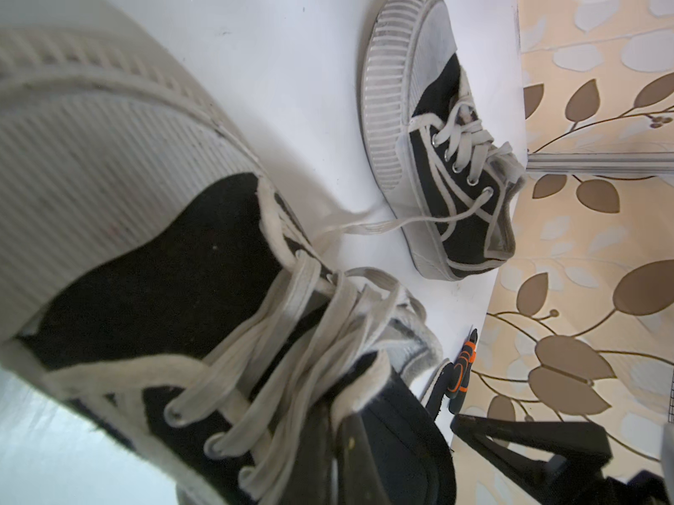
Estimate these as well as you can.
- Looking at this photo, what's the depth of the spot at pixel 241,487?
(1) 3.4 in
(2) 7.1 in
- (1)
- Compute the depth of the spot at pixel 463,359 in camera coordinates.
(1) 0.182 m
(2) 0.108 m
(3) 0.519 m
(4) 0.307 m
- (3)
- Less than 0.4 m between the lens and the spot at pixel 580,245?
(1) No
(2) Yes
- (1)
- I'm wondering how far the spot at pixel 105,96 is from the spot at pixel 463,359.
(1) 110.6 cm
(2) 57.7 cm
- (2)
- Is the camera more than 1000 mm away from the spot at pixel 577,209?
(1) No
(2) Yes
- (1)
